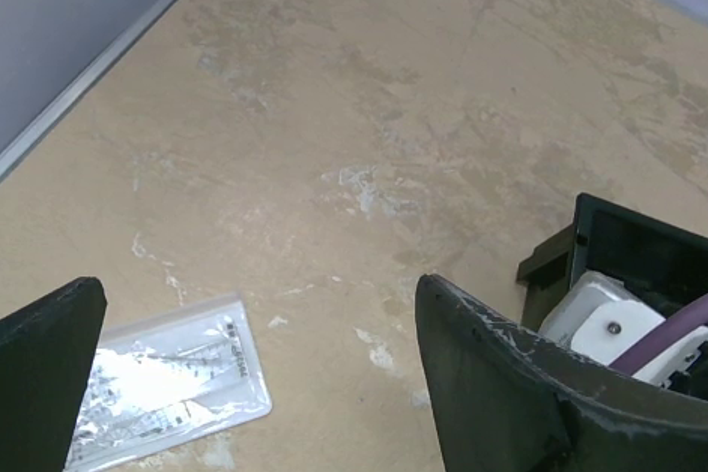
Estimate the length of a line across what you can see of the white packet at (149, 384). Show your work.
True size ≈ 7.8 cm
Edges: (129, 326), (171, 447)
Size in the image = sqrt((171 - 129)^2 + (447 - 326)^2) = 128 px
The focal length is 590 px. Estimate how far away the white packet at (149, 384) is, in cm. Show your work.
Distance from the camera = focal length * true size / size in the image = 590 * 7.8 / 128 = 36.0 cm
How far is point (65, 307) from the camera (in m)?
0.12
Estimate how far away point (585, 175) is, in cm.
46.9
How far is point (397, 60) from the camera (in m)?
0.49
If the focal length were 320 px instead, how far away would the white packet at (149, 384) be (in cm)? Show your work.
Distance from the camera = focal length * true size / size in the image = 320 * 7.8 / 128 = 19.5 cm
